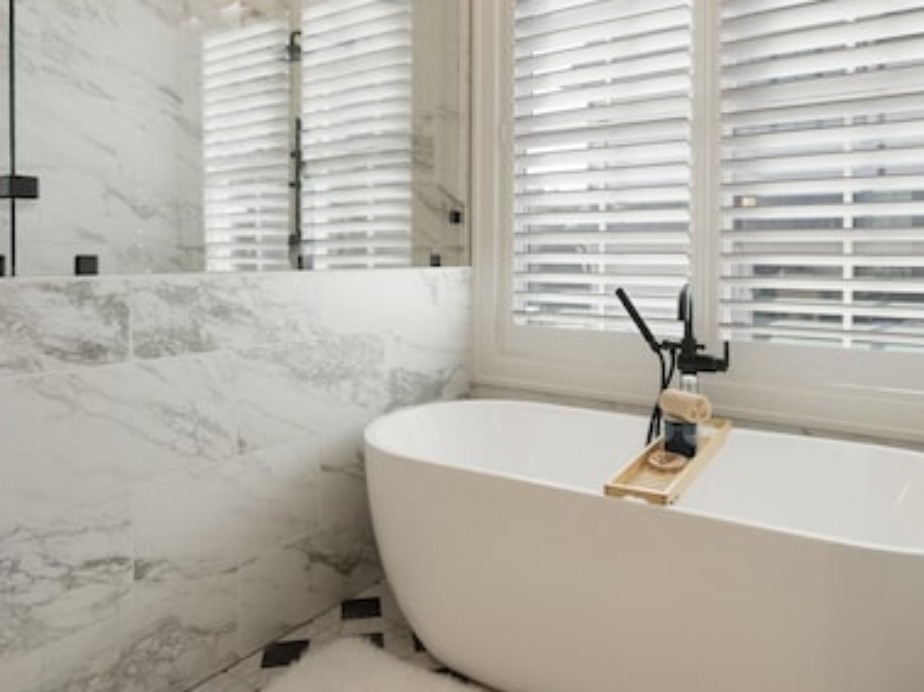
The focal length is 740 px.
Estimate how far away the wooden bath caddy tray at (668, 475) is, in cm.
179.7
